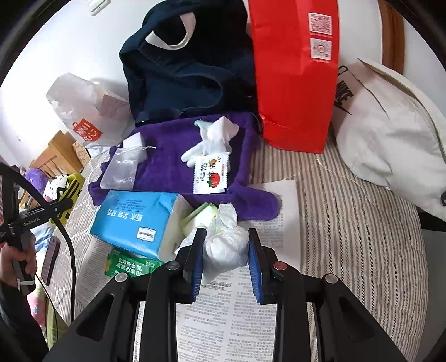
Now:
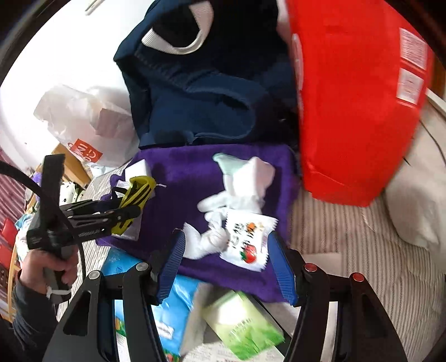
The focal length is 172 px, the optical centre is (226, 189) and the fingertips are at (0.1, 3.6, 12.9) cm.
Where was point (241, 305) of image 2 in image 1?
[211, 212]
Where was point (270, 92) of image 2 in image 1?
[237, 75]
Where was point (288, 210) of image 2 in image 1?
[250, 153]
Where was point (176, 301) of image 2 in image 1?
[159, 207]
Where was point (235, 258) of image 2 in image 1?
[204, 188]
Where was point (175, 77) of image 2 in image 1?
[167, 67]
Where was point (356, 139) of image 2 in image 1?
[288, 90]
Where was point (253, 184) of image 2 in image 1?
[220, 132]
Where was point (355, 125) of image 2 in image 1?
[284, 80]
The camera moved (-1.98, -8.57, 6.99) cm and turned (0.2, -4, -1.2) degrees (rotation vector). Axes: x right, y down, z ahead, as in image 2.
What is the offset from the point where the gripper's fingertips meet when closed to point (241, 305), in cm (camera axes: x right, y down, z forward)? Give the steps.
Match in image 1: (211, 212)
Lens distortion: too large to triangulate
Depth by eye ≈ 14.1 cm
Right of the camera ≈ 1.5 cm
Down from the camera ≈ 11.5 cm
From the fingertips = (right, down, depth) − fingertips = (1.5, 11.5, 14.1) − (0.1, 3.6, 12.9) = (1.4, 7.9, 1.2) cm
If I closed now, would that point be between the fingertips? no
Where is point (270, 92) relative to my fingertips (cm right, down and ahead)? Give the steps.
Match in image 1: (237, 75)
Lens distortion: too large to triangulate
Depth by eye ≈ 23.5 cm
Right of the camera ≈ 7.0 cm
Down from the camera ≈ -15.3 cm
From the fingertips = (right, down, depth) − fingertips = (7.0, -15.3, 23.5) − (0.1, 3.6, 12.9) = (6.9, -18.9, 10.6) cm
If I closed now, would that point be between the fingertips? no
